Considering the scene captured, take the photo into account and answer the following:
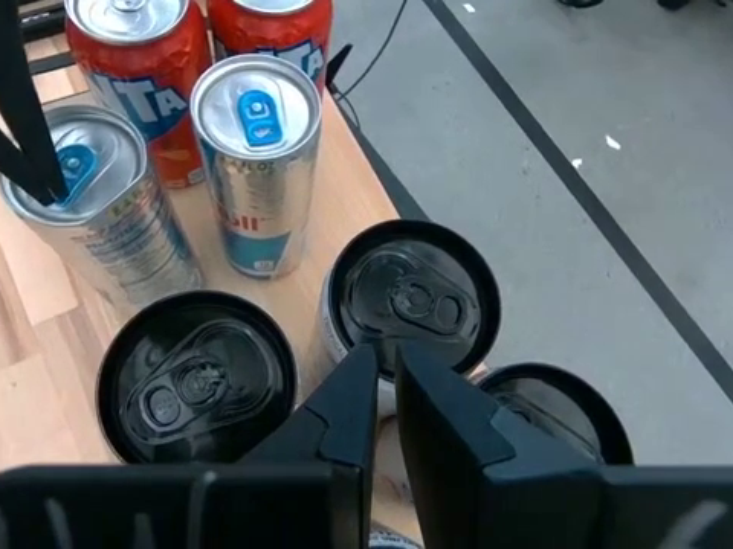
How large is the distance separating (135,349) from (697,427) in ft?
5.352

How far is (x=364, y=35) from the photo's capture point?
1745 mm

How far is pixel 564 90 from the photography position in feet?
5.864

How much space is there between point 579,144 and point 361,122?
0.741 metres

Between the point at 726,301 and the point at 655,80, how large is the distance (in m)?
0.858

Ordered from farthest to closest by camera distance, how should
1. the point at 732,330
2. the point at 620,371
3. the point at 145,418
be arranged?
the point at 732,330
the point at 620,371
the point at 145,418

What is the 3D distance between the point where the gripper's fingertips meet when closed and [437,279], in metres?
0.051

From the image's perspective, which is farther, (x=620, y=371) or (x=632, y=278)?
(x=632, y=278)

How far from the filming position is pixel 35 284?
426 mm

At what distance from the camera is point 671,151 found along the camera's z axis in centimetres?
175.7

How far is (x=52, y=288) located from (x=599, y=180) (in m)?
1.642

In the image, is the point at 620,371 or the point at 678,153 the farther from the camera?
the point at 678,153

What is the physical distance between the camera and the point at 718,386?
144.9 centimetres

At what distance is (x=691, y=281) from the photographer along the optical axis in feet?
5.150

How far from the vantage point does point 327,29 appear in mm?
258

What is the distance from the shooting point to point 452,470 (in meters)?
0.074

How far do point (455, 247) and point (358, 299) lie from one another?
0.125ft

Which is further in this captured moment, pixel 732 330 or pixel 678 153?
pixel 678 153

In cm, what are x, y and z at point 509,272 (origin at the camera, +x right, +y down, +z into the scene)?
(41.5, -0.6, 147.6)

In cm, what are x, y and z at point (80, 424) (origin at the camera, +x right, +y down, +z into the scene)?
(-23.4, 12.3, 39.2)

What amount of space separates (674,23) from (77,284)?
2368 mm

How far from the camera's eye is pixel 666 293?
1.538m

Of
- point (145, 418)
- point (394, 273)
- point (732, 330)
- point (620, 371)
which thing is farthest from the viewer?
point (732, 330)

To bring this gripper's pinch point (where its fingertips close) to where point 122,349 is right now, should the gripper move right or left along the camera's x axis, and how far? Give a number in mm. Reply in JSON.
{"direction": "left", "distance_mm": 74}

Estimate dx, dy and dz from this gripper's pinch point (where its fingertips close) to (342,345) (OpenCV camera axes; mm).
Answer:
(-12, 1, 31)

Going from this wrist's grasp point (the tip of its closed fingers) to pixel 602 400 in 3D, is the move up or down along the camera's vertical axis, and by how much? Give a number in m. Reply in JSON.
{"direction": "down", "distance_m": 0.019}

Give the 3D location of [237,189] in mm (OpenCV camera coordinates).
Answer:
(-56, -36, 211)
